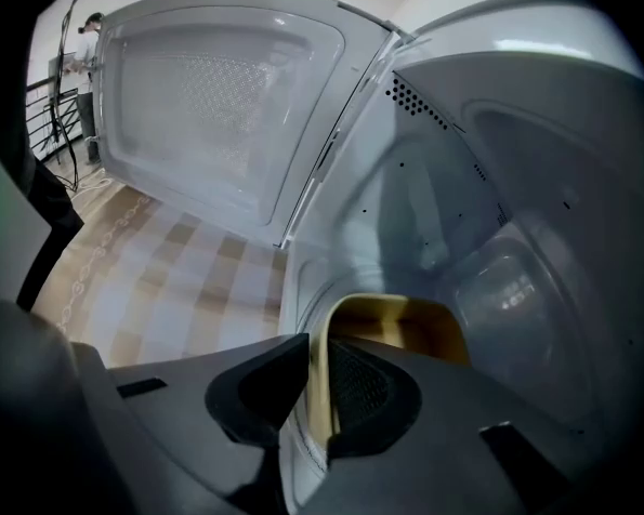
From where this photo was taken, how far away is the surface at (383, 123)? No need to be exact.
0.10 meters.

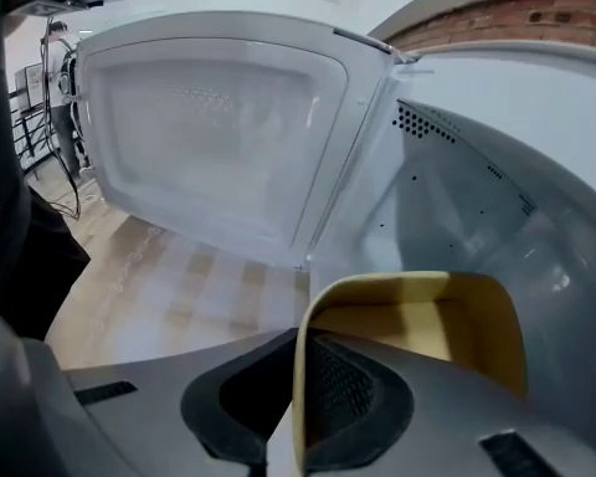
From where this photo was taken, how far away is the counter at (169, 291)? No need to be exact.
0.19 meters.

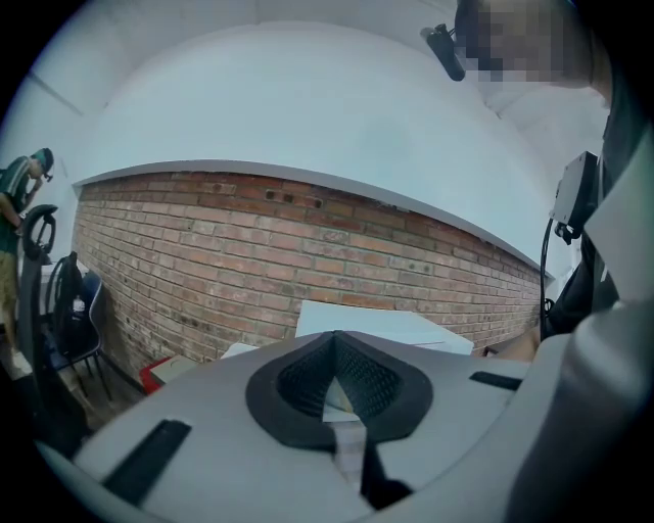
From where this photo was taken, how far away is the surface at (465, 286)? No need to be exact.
0.69 meters.

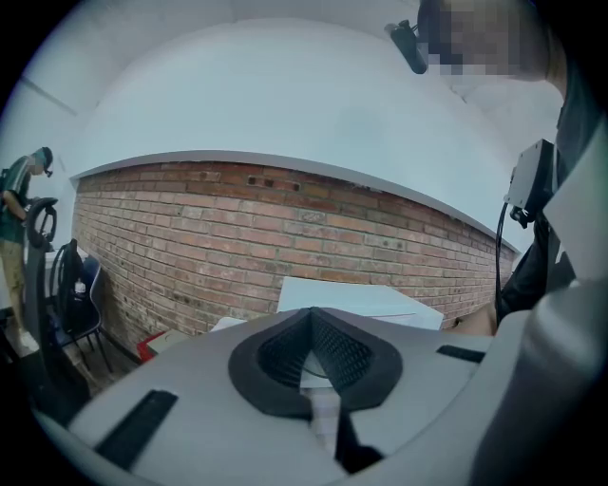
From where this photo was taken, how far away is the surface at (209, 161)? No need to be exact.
0.56 meters.

